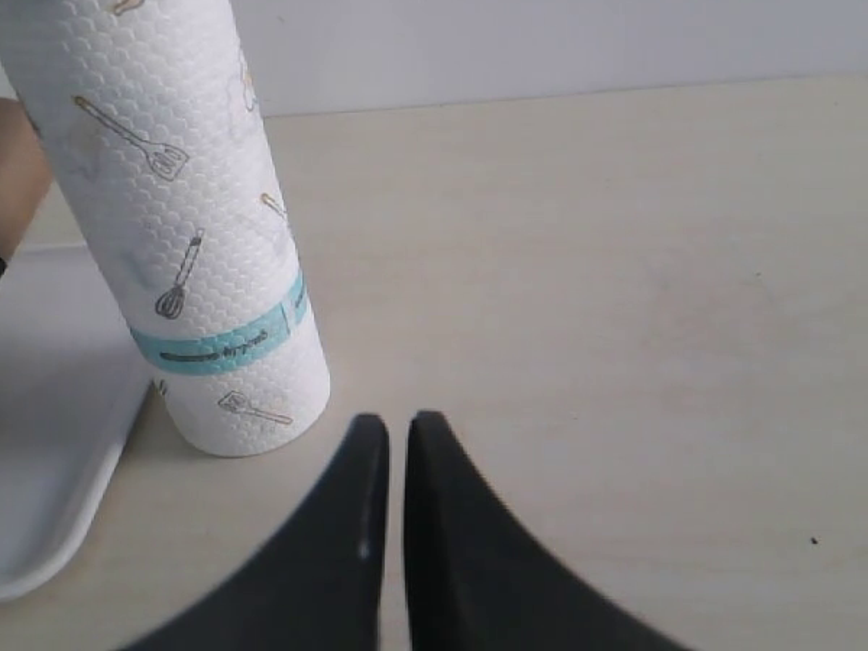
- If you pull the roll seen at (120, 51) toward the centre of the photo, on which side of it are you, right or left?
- Right
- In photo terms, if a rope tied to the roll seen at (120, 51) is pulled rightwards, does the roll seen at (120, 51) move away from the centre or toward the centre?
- Toward the centre
